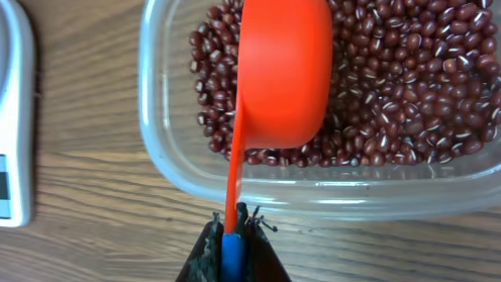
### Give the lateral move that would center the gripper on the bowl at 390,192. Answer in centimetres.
right by 4.9cm

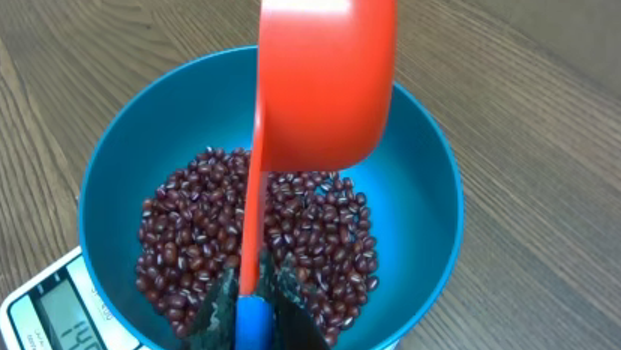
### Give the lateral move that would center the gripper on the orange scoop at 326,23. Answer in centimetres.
right by 1.2cm

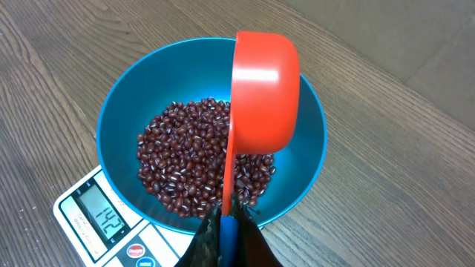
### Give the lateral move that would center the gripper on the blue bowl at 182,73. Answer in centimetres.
left by 5.3cm

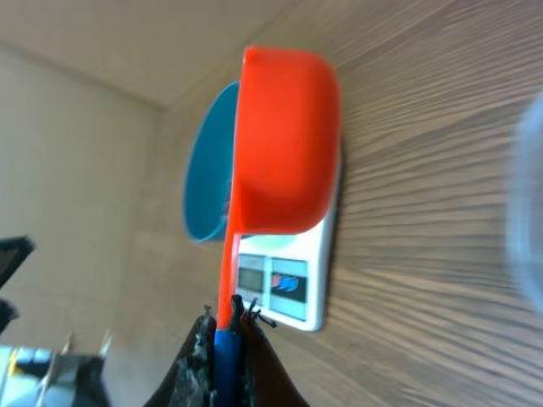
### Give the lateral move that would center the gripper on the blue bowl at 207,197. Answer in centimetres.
left by 3.9cm

